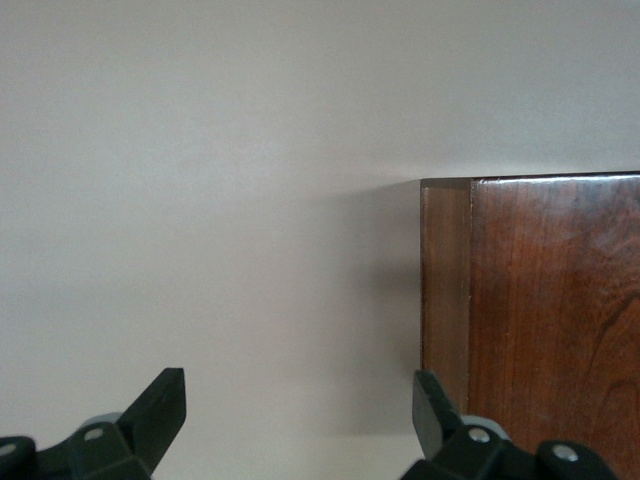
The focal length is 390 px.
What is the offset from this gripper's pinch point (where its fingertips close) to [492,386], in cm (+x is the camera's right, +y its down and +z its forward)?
(17.9, 7.9, 21.9)

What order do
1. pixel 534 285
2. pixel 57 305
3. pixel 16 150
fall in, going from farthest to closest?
1. pixel 57 305
2. pixel 16 150
3. pixel 534 285

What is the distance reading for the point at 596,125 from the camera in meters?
0.54

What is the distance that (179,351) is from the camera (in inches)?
23.96

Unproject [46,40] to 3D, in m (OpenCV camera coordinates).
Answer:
(-0.388, -0.286, 0.539)

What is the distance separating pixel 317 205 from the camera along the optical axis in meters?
0.57

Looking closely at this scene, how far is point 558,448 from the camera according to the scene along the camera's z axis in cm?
9.7

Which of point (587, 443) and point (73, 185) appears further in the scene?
point (73, 185)

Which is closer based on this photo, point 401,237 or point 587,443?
point 587,443

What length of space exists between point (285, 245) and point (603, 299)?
1.283 ft

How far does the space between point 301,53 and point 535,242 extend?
39.0cm

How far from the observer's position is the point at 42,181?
0.57 meters

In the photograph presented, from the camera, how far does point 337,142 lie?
0.55m

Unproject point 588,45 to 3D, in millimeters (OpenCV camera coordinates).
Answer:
(363, -272, 527)

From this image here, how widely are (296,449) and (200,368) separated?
20.6 cm

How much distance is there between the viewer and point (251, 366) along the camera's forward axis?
2.000 feet

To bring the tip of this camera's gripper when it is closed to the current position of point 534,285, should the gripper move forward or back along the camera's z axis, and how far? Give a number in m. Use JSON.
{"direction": "forward", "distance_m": 0.201}

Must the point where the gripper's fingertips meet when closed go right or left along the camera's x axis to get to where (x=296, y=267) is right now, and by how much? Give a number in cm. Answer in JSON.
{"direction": "left", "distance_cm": 3.0}

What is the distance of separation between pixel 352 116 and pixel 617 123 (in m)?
0.37

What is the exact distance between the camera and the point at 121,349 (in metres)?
0.61

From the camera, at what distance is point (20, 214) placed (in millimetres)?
579

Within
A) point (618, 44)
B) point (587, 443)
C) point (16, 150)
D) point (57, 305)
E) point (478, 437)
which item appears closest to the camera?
point (478, 437)

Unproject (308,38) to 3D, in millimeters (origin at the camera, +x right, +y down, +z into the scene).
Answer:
(-20, -284, 532)

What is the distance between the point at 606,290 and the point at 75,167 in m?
0.69

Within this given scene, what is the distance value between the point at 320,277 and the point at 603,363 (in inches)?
13.97

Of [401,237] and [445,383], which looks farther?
[401,237]

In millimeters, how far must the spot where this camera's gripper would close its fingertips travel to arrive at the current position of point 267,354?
462
